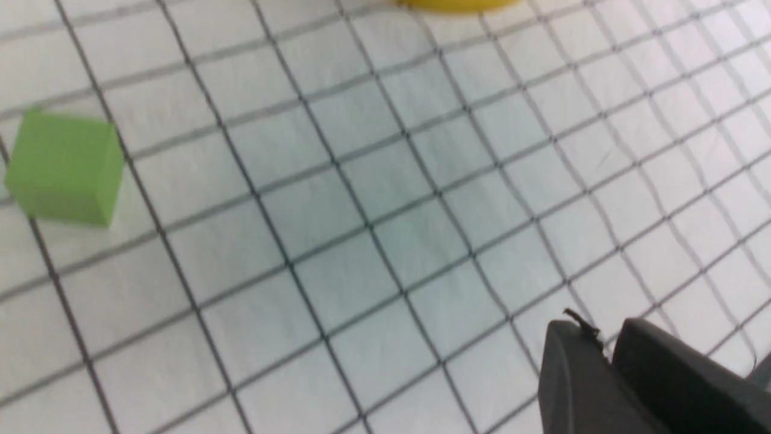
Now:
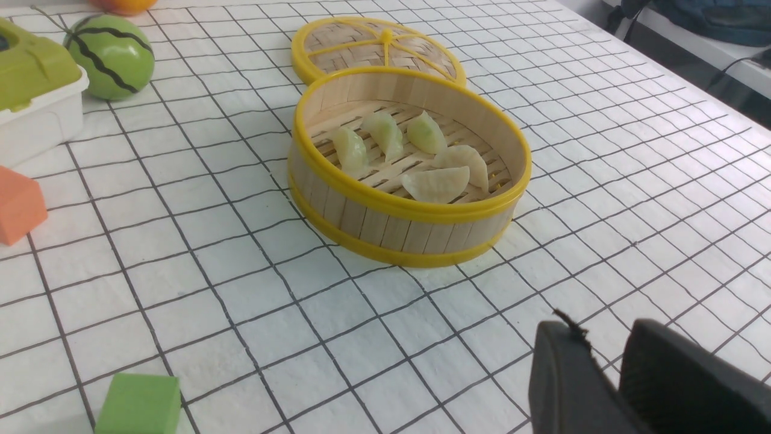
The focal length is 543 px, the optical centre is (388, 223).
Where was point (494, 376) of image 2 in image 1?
[502, 167]
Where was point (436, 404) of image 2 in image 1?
[431, 191]
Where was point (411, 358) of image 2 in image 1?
[409, 135]
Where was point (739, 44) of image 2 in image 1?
out of view
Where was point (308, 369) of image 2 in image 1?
[284, 134]
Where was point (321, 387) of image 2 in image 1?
[298, 156]
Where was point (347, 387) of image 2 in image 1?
[330, 160]
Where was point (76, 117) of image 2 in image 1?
out of view
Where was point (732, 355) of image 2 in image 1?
[766, 170]
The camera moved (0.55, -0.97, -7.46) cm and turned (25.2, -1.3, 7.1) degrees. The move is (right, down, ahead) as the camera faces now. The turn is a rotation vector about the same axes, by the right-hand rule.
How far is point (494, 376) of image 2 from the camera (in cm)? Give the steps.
In image 1: (502, 167)
Lens distortion: small
Corrected for the turn = (502, 167) rotated by (-25.2, 1.3, -7.1) degrees = (528, 397)
Disparity in x = 528 - 494 = 34 px
Pixels from centre = 528 - 388 = 140 px
Depth = (focal length × move right - pixels from centre × move ahead) / disparity = (543 × 0.55 - 140 × (-7.46)) / 34 = (298.65 - (-1044.4)) / 34 = 1343.05 / 34 = 39.5 cm
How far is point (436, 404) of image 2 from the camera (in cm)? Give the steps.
In image 1: (431, 191)
Lens distortion: small
Corrected for the turn = (431, 191) rotated by (-25.2, 1.3, -7.1) degrees = (458, 433)
Disparity in y = 433 - 404 = 29 px
Pixels from centre = 433 - 223 = 210 px
Depth = (focal length × move down - pixels from centre × move ahead) / disparity = (543 × (-0.97) - 210 × (-7.46)) / 29 = (-526.71 - (-1566.6)) / 29 = 1039.89 / 29 = 35.9 cm
